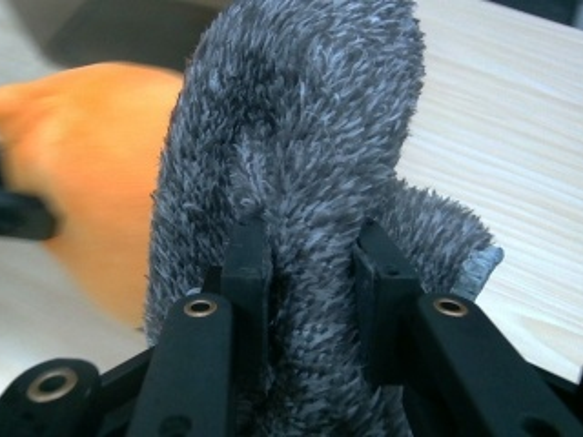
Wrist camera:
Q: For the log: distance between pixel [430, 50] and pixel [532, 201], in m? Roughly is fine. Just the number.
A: 0.17
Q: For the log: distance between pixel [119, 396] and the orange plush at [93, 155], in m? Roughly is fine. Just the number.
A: 0.11
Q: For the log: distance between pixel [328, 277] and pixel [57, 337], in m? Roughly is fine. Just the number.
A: 0.19
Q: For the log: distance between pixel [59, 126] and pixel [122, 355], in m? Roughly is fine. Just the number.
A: 0.12
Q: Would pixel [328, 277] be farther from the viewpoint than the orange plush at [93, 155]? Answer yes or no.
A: no
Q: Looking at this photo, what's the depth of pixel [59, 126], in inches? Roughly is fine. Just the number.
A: 6
